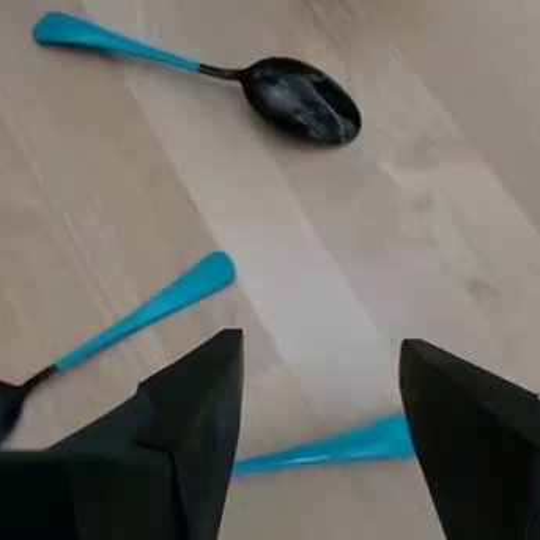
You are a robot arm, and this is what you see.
Question: Quick one: is the light-blue handle located at (210, 274) leftward of the tool tip?
Answer: yes

Question: How far off are the gripper fingertips from the spoon located at (298, 98) in metres?
Answer: 0.186

Question: What is the projected distance from the fingertips to the light-blue handle located at (210, 274) along the approach direction in metres?
Answer: 0.136

